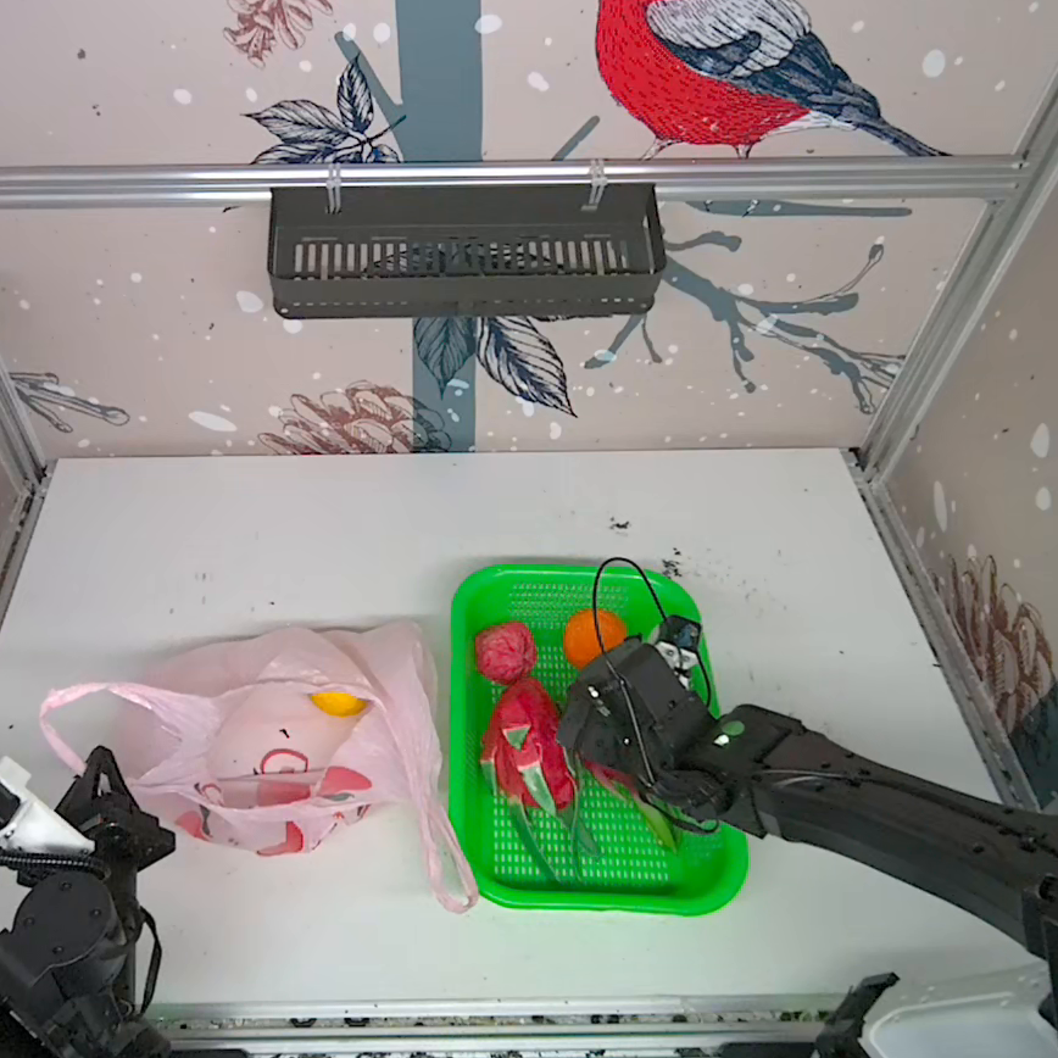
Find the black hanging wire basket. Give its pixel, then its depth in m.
(383, 251), 1.103 m
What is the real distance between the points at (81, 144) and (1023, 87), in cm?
97.5
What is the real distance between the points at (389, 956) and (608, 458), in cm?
72.7
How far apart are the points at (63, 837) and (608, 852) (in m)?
0.524
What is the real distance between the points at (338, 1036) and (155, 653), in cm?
48.0
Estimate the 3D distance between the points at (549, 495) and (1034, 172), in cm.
64.9
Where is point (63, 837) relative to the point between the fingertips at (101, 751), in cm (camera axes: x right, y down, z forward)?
0.9, 3.6, -10.4
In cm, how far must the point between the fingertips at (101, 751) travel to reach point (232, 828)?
12.9
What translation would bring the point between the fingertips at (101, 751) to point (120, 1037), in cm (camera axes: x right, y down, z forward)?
3.8, 19.5, -7.0
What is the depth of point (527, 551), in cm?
114.7
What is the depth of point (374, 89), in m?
0.928
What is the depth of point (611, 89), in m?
0.932
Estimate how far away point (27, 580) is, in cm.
114.2
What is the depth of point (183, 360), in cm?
116.4
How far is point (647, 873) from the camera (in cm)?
86.8
